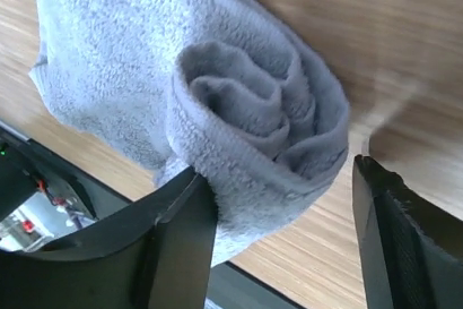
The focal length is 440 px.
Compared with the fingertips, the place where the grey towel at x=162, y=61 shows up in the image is higher.
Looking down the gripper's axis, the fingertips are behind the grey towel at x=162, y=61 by 0.032 m.
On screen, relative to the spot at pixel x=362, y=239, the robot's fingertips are higher.
